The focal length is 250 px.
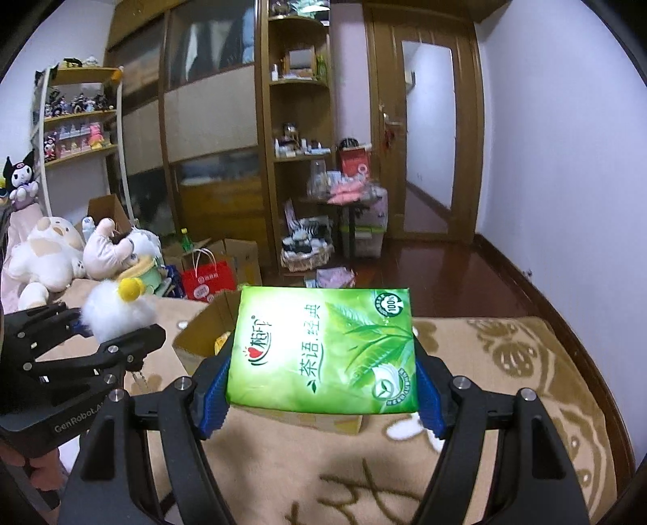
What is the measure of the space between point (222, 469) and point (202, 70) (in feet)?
5.573

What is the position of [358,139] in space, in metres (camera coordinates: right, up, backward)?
(0.264, 0.928, -1.623)

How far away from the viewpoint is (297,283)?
1.315m

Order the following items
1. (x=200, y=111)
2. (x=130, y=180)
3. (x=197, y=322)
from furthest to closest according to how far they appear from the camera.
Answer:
(x=130, y=180) > (x=200, y=111) > (x=197, y=322)

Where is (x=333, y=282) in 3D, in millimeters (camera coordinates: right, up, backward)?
(53, -70, -1227)

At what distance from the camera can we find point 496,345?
0.351 meters

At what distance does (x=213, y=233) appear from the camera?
59.73 inches

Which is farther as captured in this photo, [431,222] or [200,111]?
[431,222]

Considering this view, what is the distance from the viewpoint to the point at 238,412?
0.295 metres

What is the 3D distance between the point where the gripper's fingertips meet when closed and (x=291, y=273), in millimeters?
1228

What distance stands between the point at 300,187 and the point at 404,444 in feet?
4.740

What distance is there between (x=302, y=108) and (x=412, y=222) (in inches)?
48.34

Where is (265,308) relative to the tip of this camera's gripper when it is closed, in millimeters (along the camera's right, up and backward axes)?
(-24, 20, 32)

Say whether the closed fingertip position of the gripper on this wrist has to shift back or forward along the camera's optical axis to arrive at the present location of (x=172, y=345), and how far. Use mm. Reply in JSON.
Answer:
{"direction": "forward", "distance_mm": 139}

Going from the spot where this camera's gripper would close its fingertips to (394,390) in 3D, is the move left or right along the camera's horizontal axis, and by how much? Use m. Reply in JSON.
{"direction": "right", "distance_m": 0.025}

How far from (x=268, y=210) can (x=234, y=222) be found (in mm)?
282

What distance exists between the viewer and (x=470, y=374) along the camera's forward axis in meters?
0.312

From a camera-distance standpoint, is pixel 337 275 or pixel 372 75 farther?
pixel 372 75

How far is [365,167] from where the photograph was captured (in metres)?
1.570

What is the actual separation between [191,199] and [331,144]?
37.61 inches

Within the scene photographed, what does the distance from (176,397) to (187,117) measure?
5.189 feet

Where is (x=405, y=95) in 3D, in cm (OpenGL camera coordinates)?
(60.9, 126.4, -142.6)

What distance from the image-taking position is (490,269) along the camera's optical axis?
1524 millimetres

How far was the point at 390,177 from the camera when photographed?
1733 millimetres

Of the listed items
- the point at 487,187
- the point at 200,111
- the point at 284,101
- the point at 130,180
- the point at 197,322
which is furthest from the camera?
the point at 487,187

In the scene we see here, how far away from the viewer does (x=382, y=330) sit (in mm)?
92

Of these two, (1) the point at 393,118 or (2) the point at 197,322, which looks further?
(1) the point at 393,118
